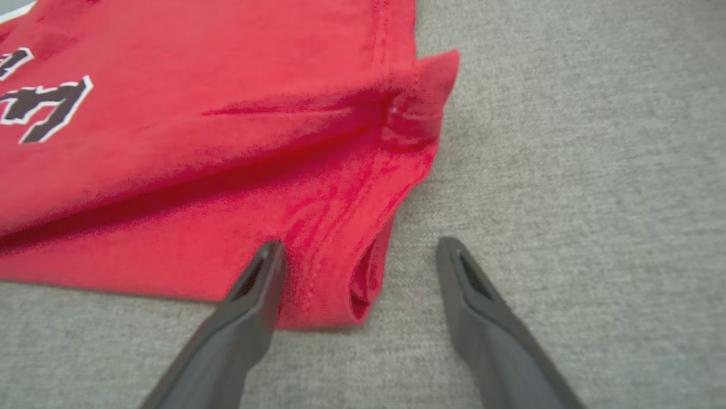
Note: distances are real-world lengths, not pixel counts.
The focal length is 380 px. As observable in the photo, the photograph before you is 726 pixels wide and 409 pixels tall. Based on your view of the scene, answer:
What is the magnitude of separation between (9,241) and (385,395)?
136 millimetres

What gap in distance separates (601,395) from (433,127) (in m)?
0.07

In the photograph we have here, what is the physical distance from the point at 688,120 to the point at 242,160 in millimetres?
128

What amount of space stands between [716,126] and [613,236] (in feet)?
0.16

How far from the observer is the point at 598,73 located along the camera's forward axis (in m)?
0.13

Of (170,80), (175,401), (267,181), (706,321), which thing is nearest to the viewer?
(175,401)

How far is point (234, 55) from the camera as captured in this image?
0.17 m

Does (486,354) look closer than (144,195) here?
Yes

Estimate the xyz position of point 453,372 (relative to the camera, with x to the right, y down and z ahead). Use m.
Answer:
(0.020, 0.037, 0.083)

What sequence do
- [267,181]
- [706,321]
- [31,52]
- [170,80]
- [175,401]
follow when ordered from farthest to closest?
[31,52], [170,80], [267,181], [706,321], [175,401]

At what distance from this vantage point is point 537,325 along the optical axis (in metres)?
0.09

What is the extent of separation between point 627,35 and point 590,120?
0.05m

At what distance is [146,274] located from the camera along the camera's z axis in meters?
0.11

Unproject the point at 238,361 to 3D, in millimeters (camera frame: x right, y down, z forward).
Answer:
(-25, 32, 74)

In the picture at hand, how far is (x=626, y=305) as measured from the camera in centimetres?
8.5

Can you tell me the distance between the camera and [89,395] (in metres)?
0.09

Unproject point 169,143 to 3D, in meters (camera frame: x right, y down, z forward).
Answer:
(-0.057, -0.018, 0.110)

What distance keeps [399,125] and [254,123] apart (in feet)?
0.13

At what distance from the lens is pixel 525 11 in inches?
6.14

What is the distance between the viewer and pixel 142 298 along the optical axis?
106mm

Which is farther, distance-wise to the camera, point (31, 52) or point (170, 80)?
point (31, 52)

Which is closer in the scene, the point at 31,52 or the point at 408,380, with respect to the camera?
the point at 408,380

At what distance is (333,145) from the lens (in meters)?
0.11
